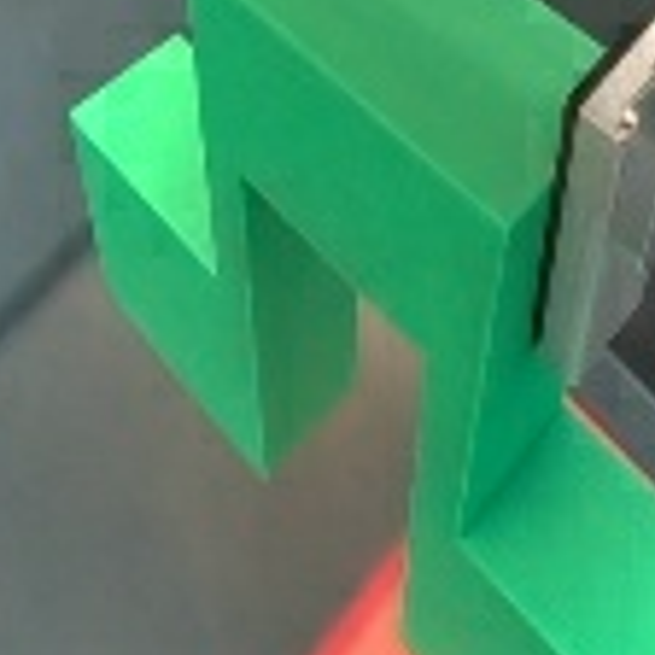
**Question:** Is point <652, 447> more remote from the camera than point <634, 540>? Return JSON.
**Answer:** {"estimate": true}

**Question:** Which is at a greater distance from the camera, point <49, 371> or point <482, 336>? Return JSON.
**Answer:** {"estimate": "point <49, 371>"}

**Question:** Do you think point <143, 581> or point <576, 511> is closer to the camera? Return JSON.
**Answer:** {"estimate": "point <576, 511>"}

